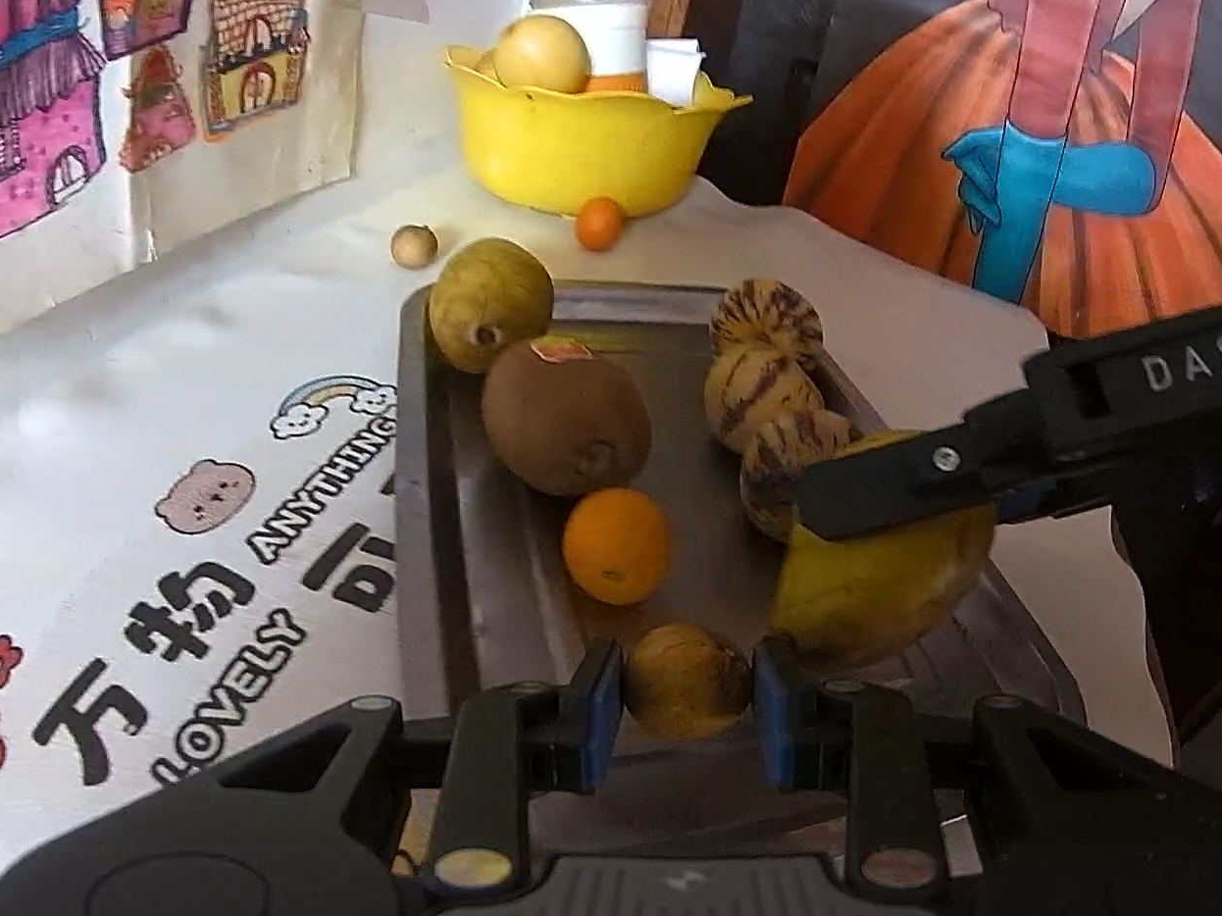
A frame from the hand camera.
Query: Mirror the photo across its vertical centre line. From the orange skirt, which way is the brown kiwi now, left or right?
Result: Right
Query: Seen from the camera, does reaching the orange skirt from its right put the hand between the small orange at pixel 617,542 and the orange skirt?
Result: No
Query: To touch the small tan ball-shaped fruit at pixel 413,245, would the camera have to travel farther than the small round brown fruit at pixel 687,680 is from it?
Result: Yes
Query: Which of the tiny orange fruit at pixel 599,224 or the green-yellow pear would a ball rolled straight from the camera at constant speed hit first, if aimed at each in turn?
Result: The green-yellow pear
